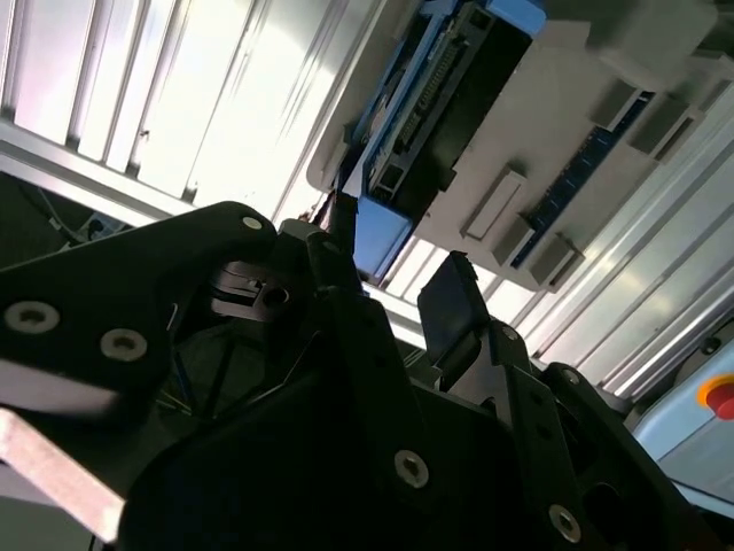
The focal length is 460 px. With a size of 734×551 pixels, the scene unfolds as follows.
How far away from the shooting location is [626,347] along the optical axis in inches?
15.96

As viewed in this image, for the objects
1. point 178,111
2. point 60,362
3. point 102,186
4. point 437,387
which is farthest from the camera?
point 102,186

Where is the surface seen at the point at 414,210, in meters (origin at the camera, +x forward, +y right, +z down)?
(0.164, 0.018, -0.022)

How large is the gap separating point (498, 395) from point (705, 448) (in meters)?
0.455

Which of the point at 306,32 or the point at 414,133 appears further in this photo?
the point at 306,32

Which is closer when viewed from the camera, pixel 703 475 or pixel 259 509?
pixel 259 509

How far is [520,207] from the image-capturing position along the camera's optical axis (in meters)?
0.324

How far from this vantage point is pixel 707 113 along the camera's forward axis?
30.1 centimetres

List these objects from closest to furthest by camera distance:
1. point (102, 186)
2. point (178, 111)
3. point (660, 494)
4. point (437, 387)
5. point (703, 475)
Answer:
point (660, 494)
point (437, 387)
point (178, 111)
point (102, 186)
point (703, 475)

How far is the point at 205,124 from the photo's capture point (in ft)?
0.983

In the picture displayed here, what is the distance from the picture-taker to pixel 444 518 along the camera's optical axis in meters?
0.068

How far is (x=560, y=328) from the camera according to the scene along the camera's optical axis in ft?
1.297

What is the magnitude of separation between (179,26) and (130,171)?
0.340 ft

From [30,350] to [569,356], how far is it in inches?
16.65

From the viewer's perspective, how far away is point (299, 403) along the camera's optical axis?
0.078 meters

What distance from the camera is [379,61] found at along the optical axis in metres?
0.277

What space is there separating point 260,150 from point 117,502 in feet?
0.914

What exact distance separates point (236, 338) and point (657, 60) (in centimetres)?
137.8

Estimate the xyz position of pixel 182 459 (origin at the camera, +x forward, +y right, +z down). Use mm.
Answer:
(61, -25, 25)

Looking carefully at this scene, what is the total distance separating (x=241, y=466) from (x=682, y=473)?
529mm

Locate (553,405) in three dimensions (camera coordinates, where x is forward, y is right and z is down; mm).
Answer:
(97, 40, 29)

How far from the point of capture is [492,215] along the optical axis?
31.9 centimetres

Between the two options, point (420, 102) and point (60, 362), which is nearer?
point (60, 362)
